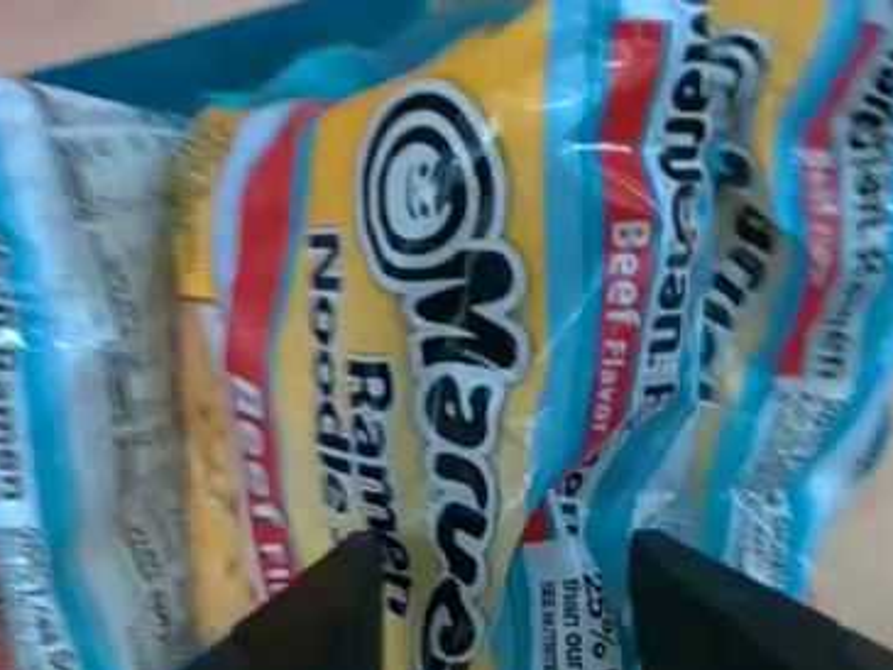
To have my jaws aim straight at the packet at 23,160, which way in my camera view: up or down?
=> up
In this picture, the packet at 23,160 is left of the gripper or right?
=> left
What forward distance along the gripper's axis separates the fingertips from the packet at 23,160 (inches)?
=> 1.5 inches
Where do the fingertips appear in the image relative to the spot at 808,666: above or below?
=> above
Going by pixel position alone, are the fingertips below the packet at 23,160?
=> yes
